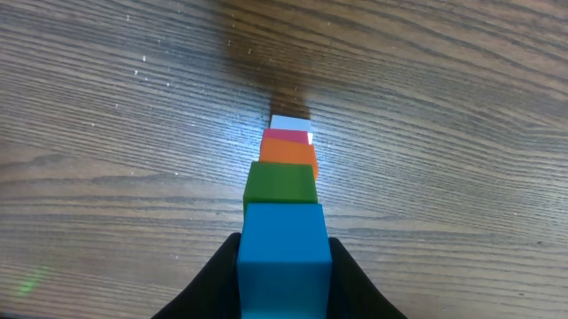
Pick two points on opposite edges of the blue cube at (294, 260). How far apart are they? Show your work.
True span ≈ 2.5 cm
Endpoints: (237, 260), (331, 260)
Span in pixels = 331 − 237 = 94 px
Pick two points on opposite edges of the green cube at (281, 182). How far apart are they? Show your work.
True span ≈ 2.5 cm
Endpoints: (245, 188), (313, 178)
Span in pixels = √((313 − 245)² + (188 − 178)²) = 69 px
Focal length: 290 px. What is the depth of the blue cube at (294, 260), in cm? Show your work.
Depth = focal length × true span / span in pixels = 290 × 2.5 / 94 = 7.7 cm
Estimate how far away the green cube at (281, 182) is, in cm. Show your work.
Depth = focal length × true span / span in pixels = 290 × 2.5 / 69 = 10.5 cm
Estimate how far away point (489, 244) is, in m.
0.236
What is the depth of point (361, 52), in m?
0.174
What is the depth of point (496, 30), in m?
0.167
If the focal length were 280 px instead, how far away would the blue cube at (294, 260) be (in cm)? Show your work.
Depth = focal length × true span / span in pixels = 280 × 2.5 / 94 = 7.4 cm
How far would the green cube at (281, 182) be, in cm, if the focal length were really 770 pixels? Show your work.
Depth = focal length × true span / span in pixels = 770 × 2.5 / 69 = 27.9 cm
